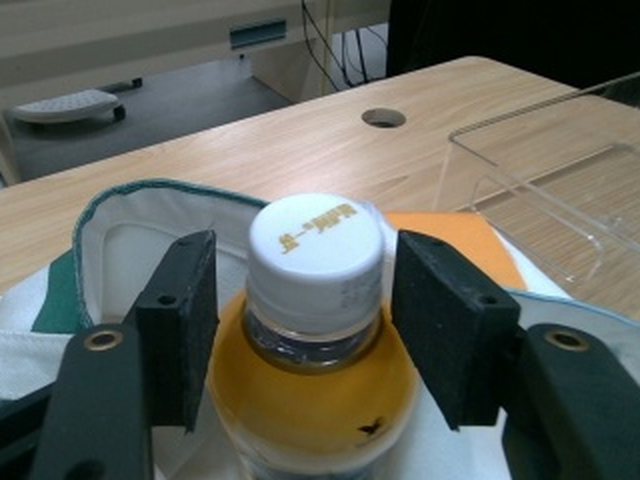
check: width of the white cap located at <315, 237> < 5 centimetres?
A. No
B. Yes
B. Yes
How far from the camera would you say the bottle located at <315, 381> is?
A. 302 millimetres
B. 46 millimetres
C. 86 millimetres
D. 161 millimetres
C. 86 millimetres
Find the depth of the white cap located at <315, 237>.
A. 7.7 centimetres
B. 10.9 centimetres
A. 7.7 centimetres
